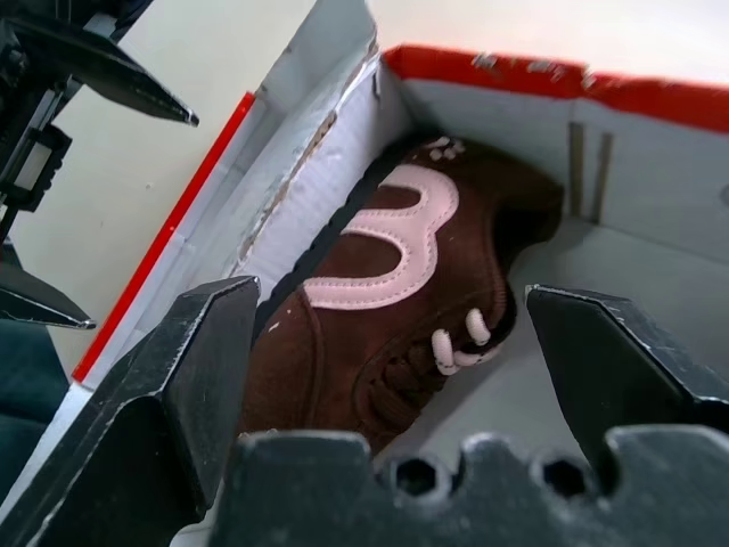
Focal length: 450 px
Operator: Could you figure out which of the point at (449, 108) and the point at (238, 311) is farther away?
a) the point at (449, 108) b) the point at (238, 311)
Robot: a) the point at (449, 108)
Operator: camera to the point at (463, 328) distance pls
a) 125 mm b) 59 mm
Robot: a) 125 mm
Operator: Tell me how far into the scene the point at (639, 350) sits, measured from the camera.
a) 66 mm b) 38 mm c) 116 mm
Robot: a) 66 mm
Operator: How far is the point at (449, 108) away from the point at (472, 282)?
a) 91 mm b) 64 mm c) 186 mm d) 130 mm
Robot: b) 64 mm
